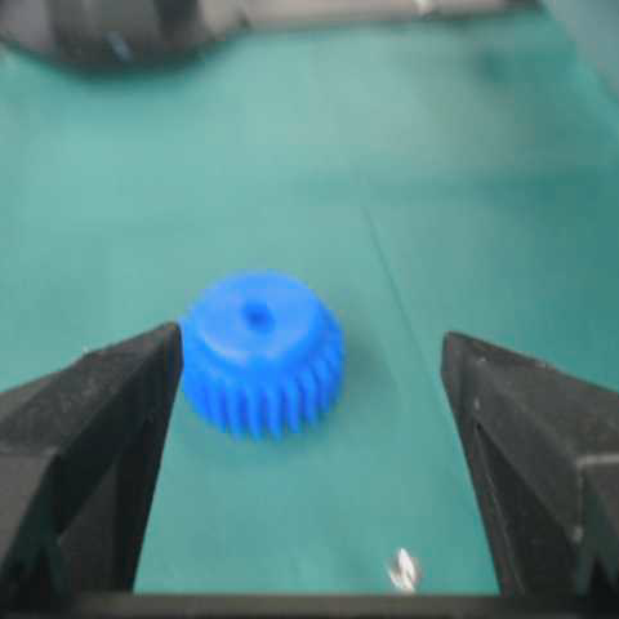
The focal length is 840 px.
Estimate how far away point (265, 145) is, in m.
0.587
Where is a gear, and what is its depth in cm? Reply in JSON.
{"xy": [263, 350], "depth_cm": 37.7}
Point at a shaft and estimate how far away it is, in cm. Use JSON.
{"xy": [401, 570], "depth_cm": 34.2}
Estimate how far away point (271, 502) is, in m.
0.367
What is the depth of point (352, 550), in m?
0.349
